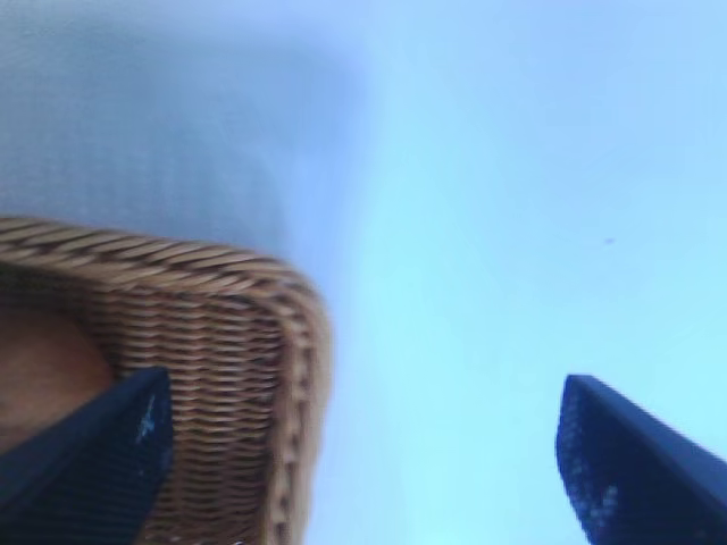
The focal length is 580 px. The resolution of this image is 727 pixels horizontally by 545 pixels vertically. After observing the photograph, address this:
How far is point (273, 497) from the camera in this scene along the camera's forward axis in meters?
0.29

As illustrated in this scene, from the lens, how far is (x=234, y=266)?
20.3cm

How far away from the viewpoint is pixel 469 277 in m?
0.29

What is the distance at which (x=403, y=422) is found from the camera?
0.981 feet

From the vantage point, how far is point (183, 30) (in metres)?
0.28

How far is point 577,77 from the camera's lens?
0.28 metres

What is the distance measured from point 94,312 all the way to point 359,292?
0.13 meters

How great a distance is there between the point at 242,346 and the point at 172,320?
3.7 centimetres

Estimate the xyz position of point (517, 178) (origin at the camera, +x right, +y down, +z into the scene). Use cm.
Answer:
(7.4, -4.0, 28.6)

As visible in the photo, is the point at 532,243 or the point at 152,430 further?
the point at 532,243

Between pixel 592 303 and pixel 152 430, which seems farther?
pixel 592 303

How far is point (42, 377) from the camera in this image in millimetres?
260

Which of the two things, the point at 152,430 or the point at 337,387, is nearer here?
the point at 152,430

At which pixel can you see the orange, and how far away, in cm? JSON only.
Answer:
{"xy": [40, 363], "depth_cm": 26.1}

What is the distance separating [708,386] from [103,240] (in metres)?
0.29

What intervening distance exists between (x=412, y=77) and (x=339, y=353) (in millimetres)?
142

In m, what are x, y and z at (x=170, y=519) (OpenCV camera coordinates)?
(-0.101, 0.134, 0.302)

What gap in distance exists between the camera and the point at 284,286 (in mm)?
201
